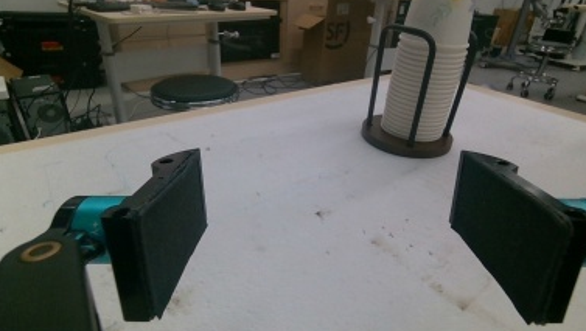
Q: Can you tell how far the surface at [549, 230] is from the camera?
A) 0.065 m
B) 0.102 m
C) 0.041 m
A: A
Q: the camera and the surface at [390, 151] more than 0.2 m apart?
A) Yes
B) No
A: A
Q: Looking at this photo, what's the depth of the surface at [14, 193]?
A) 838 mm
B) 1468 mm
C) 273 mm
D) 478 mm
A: C
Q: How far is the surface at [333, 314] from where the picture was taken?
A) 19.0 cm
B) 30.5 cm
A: A
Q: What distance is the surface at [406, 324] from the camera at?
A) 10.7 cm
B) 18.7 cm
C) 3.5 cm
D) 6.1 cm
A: B
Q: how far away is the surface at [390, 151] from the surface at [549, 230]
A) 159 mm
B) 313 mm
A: B
